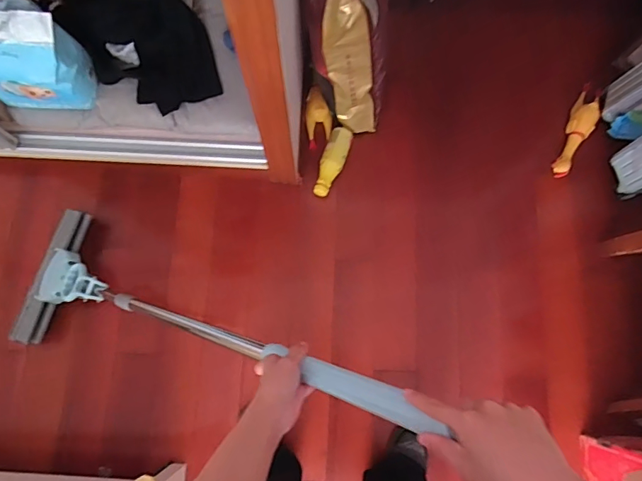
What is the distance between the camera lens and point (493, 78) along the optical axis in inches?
59.02

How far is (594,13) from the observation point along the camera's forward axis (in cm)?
135.0

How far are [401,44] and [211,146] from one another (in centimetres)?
77.1

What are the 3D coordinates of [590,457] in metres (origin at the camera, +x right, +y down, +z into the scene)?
(0.722, 0.581, 1.182)

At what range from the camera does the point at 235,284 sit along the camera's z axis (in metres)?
1.355

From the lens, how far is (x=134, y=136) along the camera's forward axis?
1.300 m

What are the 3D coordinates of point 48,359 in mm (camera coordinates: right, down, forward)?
(-781, 342, 1267)

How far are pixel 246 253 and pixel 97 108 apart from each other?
592 millimetres

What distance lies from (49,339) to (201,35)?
97.0 centimetres

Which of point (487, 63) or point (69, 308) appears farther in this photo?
point (487, 63)

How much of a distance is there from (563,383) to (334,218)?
820 mm

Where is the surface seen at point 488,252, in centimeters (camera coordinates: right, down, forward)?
(52.2, 3.9, 137.4)

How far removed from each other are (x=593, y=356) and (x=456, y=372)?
15.62 inches

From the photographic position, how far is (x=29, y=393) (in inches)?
49.80

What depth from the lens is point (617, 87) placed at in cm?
136.8

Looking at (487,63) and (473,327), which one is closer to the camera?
(473,327)

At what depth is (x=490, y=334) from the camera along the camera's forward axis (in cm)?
131.9

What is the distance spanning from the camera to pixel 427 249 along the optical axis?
4.490 ft

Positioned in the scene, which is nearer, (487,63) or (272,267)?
(272,267)

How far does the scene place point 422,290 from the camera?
1.336m

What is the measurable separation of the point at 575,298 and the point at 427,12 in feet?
3.420
